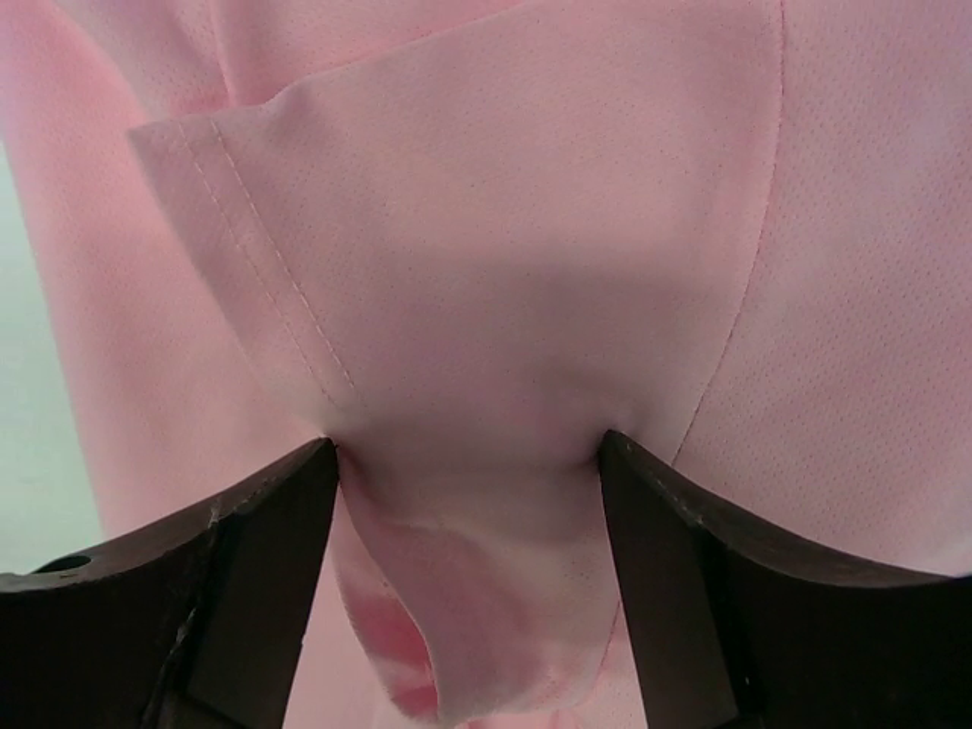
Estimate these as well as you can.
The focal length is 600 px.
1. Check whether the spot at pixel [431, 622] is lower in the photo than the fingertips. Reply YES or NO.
YES
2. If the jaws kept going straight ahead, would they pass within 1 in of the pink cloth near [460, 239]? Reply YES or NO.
NO
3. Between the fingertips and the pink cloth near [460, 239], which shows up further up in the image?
the pink cloth near [460, 239]
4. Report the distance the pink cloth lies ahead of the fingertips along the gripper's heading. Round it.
1 in
